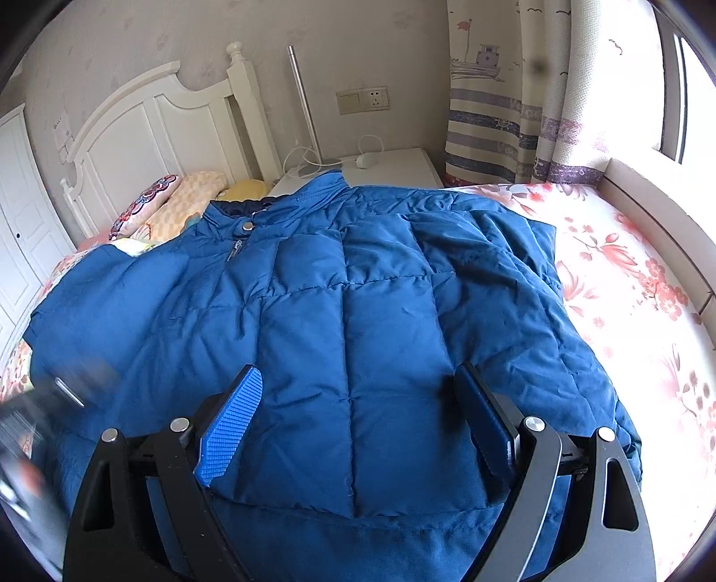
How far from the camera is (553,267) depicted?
160 mm

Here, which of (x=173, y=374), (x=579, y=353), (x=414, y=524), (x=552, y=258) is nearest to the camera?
(x=414, y=524)

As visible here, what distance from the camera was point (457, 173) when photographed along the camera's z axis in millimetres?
637

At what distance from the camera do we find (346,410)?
0.108m

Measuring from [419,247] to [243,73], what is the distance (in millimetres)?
957

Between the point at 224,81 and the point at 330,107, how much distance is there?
0.408 meters

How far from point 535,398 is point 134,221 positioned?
41.84 inches

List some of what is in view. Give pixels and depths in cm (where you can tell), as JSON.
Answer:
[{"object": "striped curtain", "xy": [515, 112]}, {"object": "floral sheet", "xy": [627, 269]}, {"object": "nightstand", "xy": [393, 166], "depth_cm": 76.2}, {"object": "white headboard", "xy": [147, 124]}, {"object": "window ledge", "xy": [661, 214]}, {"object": "big blue padded jacket", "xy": [358, 291], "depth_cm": 14.9}]

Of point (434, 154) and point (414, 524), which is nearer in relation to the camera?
point (414, 524)

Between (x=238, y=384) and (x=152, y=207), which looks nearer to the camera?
(x=238, y=384)

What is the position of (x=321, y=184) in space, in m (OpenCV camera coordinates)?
(-0.040, -0.116, 0.271)

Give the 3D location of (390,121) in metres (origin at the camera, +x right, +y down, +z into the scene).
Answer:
(0.106, -0.605, 0.815)

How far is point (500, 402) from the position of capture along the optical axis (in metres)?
0.078

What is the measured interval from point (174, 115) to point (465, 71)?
103.5cm

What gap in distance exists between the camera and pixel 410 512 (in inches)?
2.99

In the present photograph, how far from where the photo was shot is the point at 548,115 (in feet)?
0.734

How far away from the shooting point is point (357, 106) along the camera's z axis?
0.782 m

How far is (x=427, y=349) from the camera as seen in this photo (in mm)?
121
